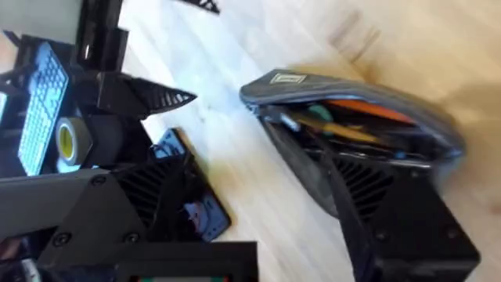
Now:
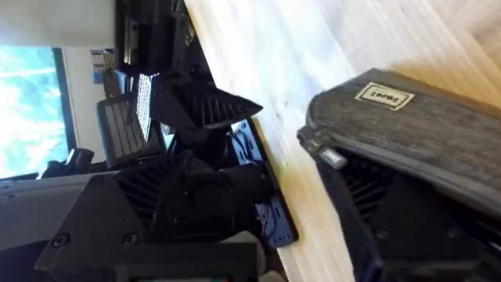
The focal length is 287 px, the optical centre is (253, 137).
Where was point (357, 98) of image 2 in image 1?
[271, 82]
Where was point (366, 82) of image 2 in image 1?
[274, 74]
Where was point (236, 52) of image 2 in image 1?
[154, 72]
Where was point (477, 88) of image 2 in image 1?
[337, 73]
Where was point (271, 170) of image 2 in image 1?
[198, 169]
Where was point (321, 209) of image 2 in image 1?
[248, 188]
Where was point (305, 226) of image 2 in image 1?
[236, 208]
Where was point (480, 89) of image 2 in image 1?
[338, 73]
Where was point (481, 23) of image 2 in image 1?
[332, 35]
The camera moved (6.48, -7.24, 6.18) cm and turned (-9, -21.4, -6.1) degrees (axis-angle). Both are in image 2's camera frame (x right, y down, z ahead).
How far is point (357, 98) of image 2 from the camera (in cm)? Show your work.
Match in image 1: (271, 82)
Lens distortion: small
Corrected for the turn = (271, 82) rotated by (9, 21.4, 6.1) degrees = (400, 33)
Shift in y = 33 - 98 = -65 px
Pixels from centre = 33 - 137 = -104 px
Depth = (focal length * move down - pixels from centre * move ahead) / shift = (287 * (-7.24) - (-104) * 6.18) / (-65) = (-2077.88 - (-642.72)) / (-65) = -1435.16 / (-65) = 22.1 cm
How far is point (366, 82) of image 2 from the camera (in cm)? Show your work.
Match in image 1: (274, 74)
Lens distortion: small
Corrected for the turn = (274, 74) rotated by (9, 21.4, 6.1) degrees = (406, 23)
Shift in y = 23 - 82 = -59 px
Pixels from centre = 23 - 137 = -114 px
Depth = (focal length * move down - pixels from centre * move ahead) / shift = (287 * (-7.24) - (-114) * 6.18) / (-59) = (-2077.88 - (-704.52)) / (-59) = -1373.36 / (-59) = 23.3 cm
